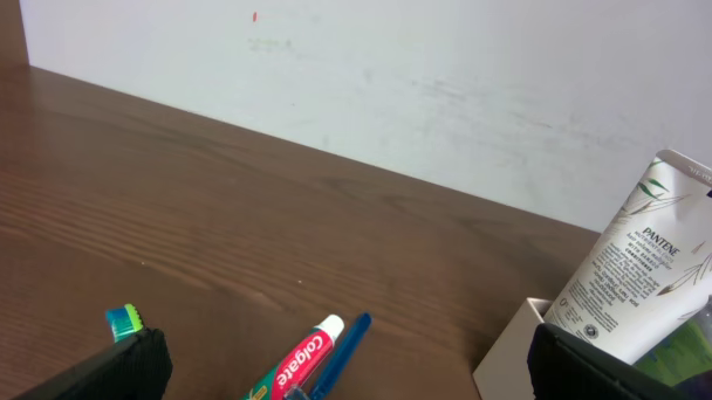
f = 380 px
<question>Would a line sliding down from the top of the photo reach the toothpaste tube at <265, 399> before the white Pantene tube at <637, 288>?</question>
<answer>no</answer>
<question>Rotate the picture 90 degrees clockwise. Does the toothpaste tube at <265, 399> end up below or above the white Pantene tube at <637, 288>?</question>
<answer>above</answer>
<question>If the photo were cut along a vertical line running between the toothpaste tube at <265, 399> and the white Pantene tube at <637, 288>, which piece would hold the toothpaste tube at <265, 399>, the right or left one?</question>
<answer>left</answer>
